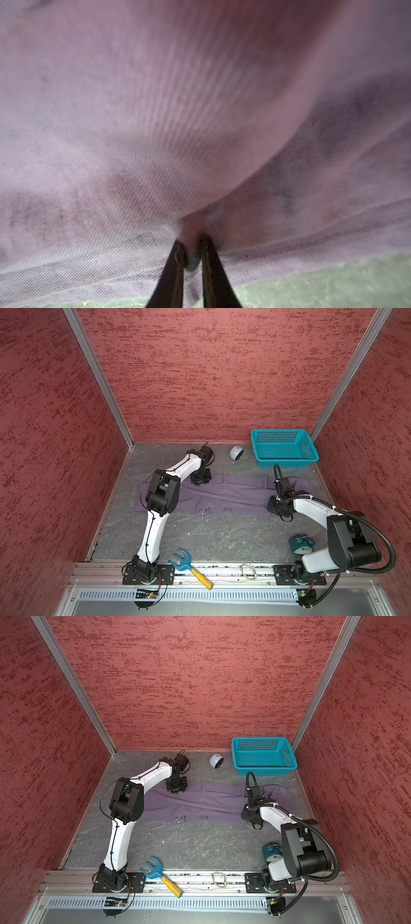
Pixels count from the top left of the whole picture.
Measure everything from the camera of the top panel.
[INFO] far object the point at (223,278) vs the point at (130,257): the point at (130,257)
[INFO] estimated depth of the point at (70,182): 85 mm
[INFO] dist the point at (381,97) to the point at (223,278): 94 mm
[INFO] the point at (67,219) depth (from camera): 85 mm
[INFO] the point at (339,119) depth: 81 mm
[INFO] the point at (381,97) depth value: 77 mm
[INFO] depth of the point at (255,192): 89 mm
